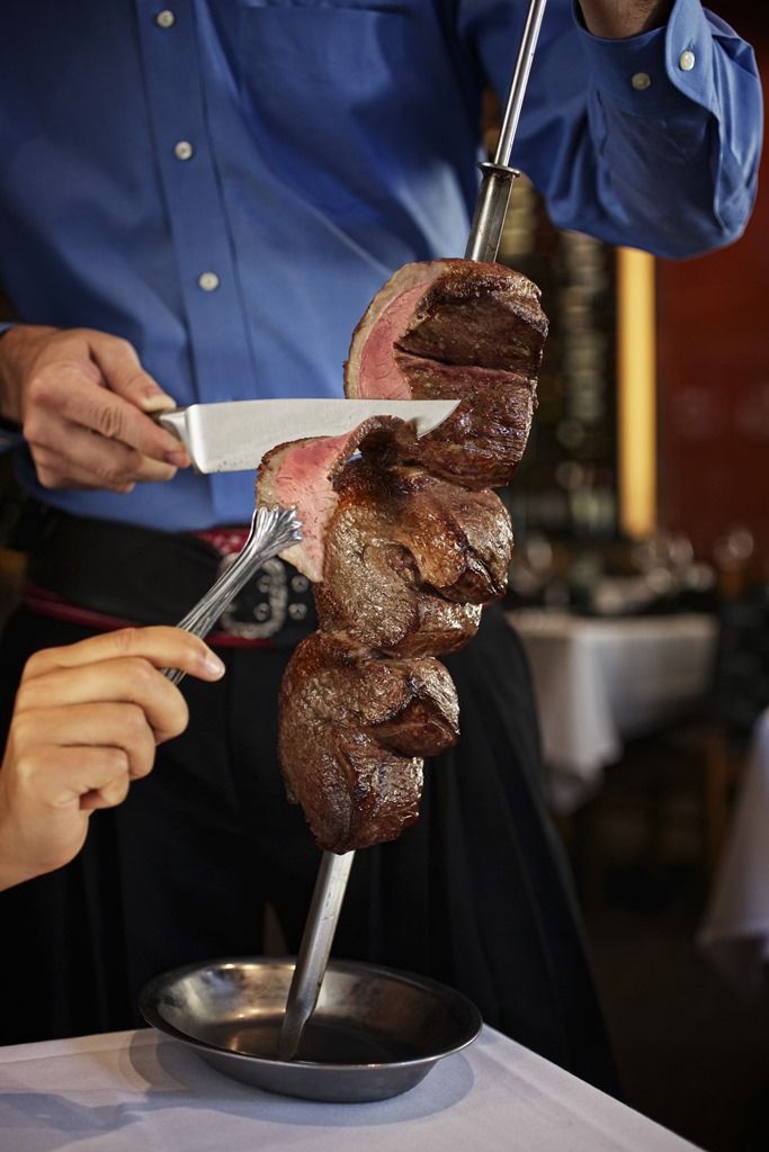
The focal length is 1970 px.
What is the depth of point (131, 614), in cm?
132.1
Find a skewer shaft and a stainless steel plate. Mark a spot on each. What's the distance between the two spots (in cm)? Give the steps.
Skewer shaft: pixel (315, 950), depth ≈ 108.0 cm
Stainless steel plate: pixel (336, 1038), depth ≈ 110.0 cm
Difference across the image ≈ 5.4 cm
Depth difference = 110.0 - 108.0 = 2.0 cm
Straight-line distance = √(difference across the image² + depth difference²) = √(5.4² + 2.0²) = 5.8 cm
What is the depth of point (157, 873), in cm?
132.0
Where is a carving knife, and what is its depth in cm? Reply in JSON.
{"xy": [280, 424], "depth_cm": 105.5}
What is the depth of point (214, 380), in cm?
134.3
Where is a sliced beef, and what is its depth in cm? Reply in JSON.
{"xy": [400, 541], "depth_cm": 105.2}
